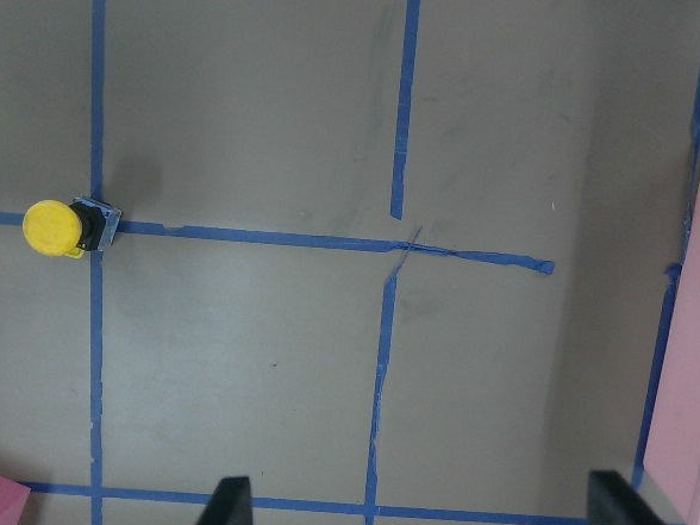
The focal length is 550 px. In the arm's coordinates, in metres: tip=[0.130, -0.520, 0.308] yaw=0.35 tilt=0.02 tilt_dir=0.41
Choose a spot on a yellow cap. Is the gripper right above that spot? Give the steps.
Yellow cap: pixel (51, 223)
Spot straight below the gripper: (385, 319)
Error right in the picture ~ -0.226 m
Error up in the picture ~ 0.085 m
Picture right, in the arm's axes = (cos(yaw), sin(yaw)) = (cos(0.35), sin(0.35)) = (0.939, 0.343)
Picture up, in the arm's axes = (-sin(yaw), cos(yaw)) = (-0.343, 0.939)
Move = error right * picture right + error up * picture up = -0.226 * (0.939, 0.343) + 0.085 * (-0.343, 0.939) = (-0.241, 0.002) m
Goal = tip + move = (0.130, -0.520) + (-0.241, 0.002) = (-0.111, -0.518) m
Length of the move = sqrt((-0.241)**2 + 0.002**2) = 0.241 m
Lined up (within 0.02 m)? 0.241 >= 0.02, so no
